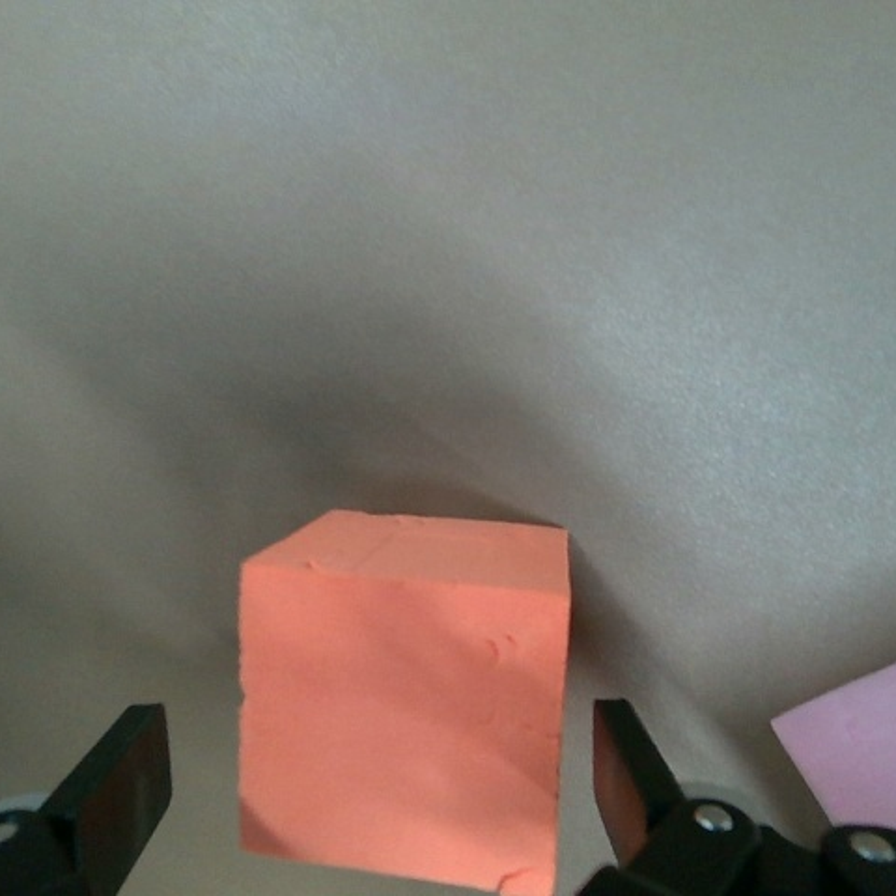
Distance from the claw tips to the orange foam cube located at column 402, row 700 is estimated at 4.2 centimeters.
